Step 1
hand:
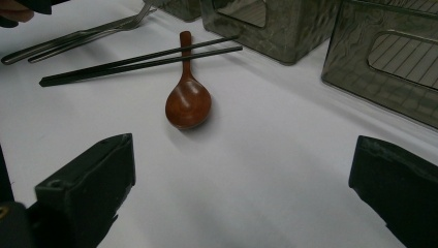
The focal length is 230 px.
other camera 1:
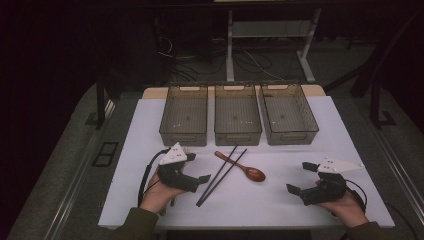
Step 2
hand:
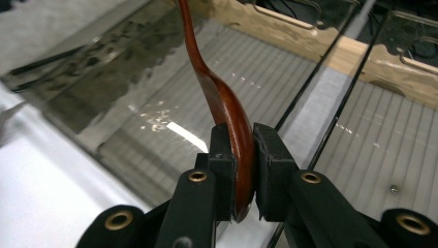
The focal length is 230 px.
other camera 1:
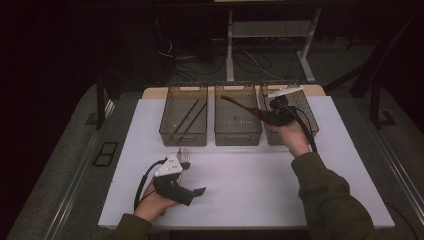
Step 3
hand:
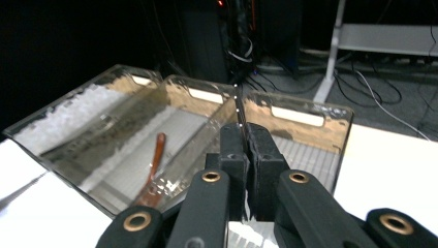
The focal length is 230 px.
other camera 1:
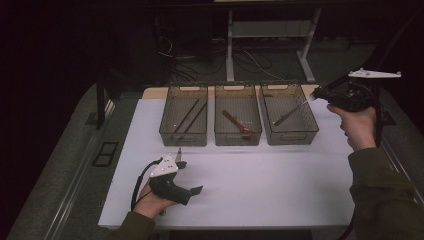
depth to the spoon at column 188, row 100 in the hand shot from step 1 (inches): 7.5
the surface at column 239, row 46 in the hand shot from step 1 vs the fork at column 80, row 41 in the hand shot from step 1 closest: surface at column 239, row 46 in the hand shot from step 1
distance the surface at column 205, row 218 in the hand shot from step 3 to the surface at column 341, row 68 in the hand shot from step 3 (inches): 74.1
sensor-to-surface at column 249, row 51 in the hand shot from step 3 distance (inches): 66.9
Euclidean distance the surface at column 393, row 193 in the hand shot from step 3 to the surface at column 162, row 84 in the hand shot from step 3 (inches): 15.8
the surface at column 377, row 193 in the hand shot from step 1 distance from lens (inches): 2.9
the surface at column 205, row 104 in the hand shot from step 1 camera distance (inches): 7.5
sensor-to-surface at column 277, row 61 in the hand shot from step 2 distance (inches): 11.0
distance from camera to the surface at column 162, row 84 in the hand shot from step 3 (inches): 17.4
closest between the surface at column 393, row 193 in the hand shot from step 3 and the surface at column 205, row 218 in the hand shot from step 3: surface at column 205, row 218 in the hand shot from step 3
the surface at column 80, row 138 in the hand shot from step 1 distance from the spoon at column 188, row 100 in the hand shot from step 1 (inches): 4.2
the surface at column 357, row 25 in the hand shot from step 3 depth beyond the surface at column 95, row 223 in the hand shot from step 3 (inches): 39.8
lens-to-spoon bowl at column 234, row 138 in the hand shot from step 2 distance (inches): 3.3
